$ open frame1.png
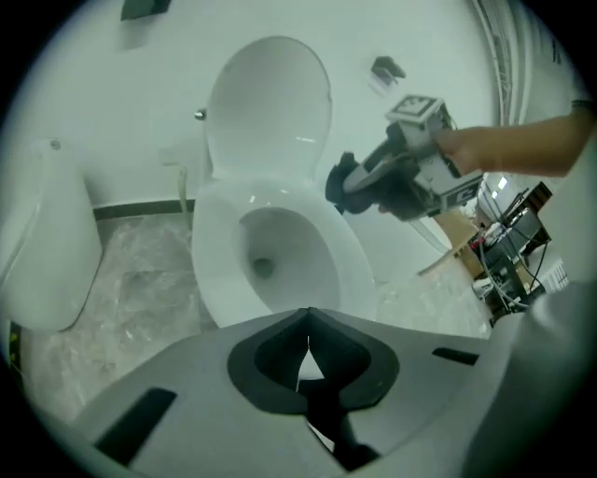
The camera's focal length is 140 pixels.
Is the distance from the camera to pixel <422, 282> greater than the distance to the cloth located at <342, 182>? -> yes
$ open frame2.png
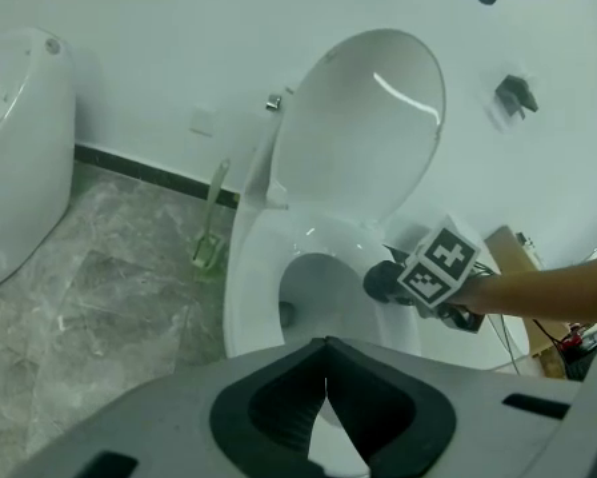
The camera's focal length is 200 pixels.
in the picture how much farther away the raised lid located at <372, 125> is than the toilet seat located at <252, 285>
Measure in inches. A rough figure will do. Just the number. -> 3
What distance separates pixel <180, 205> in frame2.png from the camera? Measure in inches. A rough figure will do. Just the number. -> 32
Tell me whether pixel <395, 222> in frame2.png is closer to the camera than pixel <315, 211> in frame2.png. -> no
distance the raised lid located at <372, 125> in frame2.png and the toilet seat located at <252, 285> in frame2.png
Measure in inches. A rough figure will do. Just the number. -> 15
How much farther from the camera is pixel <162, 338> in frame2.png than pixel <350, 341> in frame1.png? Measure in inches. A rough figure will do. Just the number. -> 17
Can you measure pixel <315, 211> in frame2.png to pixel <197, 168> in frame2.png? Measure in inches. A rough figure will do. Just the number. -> 24
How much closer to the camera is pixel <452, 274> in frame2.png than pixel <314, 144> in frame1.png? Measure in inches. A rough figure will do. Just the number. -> 8
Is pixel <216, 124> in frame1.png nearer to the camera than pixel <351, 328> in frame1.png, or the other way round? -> pixel <351, 328> in frame1.png
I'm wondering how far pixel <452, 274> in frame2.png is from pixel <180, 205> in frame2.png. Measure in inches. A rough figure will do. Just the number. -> 37
